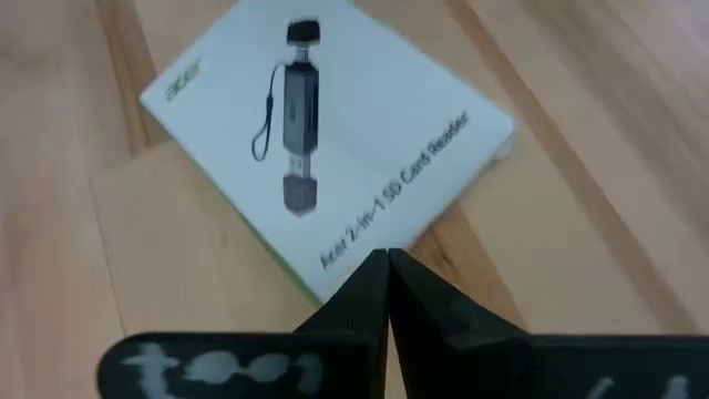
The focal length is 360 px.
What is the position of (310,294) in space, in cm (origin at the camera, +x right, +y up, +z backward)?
(-1.6, -3.1, -12.1)

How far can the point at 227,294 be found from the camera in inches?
4.97

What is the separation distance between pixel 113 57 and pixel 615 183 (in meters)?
0.211

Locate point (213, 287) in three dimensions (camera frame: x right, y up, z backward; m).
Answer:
(-0.051, -0.030, -0.128)

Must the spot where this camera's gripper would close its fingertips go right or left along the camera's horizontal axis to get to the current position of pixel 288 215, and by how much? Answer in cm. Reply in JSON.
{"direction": "left", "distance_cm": 3.3}

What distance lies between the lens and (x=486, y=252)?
0.115m

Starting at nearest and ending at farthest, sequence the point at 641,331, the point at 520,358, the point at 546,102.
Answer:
1. the point at 520,358
2. the point at 641,331
3. the point at 546,102

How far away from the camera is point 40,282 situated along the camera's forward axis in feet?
0.463

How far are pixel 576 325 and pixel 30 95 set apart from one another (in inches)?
9.60

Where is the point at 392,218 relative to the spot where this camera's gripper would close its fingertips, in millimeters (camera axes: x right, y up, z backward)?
(1, 14, -4)

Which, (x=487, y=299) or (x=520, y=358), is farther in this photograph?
(x=487, y=299)

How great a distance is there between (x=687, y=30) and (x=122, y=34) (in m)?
0.229

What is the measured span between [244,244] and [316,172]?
38 millimetres

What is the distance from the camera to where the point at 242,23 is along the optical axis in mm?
147

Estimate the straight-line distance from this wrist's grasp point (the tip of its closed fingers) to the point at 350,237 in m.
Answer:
0.015

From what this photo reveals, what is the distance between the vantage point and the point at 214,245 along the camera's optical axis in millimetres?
132

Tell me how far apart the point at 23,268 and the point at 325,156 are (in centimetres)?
13.3

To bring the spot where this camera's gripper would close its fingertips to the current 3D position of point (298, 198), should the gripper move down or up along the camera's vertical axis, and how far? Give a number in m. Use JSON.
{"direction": "up", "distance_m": 0.021}

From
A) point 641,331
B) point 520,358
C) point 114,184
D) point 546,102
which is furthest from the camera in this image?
point 114,184

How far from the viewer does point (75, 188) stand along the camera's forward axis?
0.149 metres

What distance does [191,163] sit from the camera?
143 millimetres

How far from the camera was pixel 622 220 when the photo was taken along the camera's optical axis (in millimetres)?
110

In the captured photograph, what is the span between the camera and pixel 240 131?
0.132 metres

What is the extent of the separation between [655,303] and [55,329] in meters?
0.204

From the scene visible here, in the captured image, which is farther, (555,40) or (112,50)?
(112,50)

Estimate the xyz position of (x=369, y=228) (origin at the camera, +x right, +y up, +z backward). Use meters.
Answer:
(0.004, -0.008, -0.114)

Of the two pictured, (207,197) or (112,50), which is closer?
(207,197)
